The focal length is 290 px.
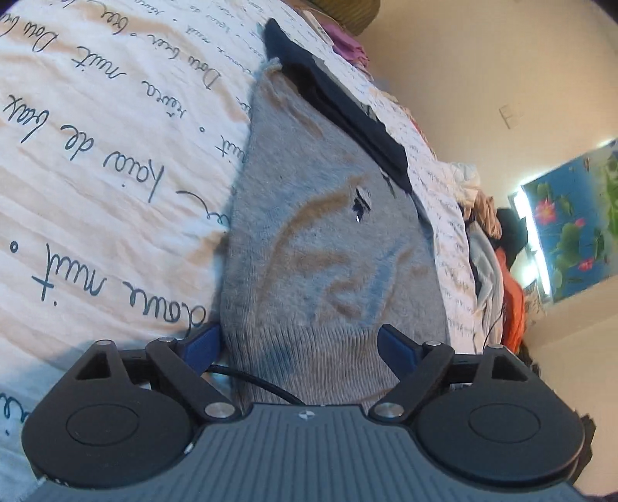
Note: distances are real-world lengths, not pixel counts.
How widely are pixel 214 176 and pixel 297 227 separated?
0.241ft

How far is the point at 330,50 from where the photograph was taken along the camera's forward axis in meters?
0.57

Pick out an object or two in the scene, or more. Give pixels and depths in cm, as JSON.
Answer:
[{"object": "small grey knit sweater", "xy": [332, 247], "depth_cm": 24.7}, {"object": "white quilt", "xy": [97, 155], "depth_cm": 11.5}, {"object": "folded dark navy garment", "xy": [348, 112], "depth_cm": 40.0}]

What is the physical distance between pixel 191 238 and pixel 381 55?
2252mm

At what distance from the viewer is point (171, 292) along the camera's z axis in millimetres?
131

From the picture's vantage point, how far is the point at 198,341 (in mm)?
117

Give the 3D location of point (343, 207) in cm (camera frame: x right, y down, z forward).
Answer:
(4.1, -5.6, 29.7)

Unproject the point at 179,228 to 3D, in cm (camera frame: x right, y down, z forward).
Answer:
(-6.8, -1.8, 14.6)

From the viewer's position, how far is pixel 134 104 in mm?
139

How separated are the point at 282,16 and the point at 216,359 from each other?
61.5cm

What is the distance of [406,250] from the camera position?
0.40 metres

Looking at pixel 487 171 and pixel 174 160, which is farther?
pixel 487 171

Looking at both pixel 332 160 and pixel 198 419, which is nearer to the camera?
pixel 198 419

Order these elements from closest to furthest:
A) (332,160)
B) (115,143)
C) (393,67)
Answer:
(115,143), (332,160), (393,67)

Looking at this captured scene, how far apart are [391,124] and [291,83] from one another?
1.527 ft

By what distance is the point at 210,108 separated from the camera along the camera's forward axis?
7.59 inches

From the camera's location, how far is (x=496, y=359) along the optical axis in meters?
0.08

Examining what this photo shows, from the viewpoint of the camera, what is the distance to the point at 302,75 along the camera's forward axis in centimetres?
31.4
